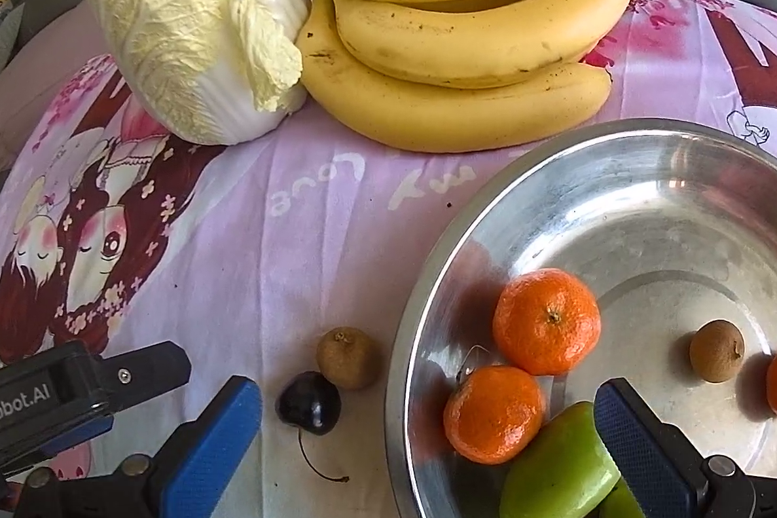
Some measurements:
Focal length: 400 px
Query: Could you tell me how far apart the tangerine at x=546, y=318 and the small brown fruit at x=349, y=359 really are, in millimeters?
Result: 77
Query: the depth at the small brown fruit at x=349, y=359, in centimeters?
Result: 15.4
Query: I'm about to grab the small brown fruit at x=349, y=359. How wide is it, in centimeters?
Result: 2.9
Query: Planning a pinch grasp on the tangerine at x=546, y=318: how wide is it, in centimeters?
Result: 3.9
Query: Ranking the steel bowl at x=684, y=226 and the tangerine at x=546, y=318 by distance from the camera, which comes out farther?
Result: steel bowl
